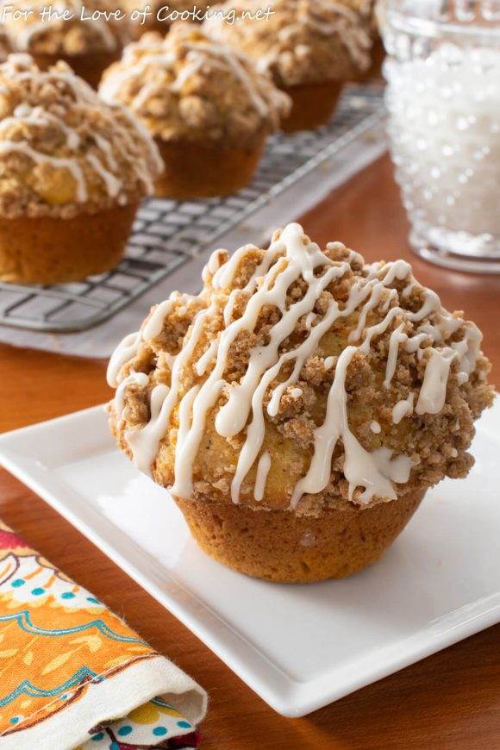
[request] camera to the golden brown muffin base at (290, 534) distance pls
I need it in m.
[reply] 0.369
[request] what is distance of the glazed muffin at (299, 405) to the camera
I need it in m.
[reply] 0.350
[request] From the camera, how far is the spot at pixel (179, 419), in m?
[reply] 0.360
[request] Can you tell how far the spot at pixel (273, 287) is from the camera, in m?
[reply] 0.361
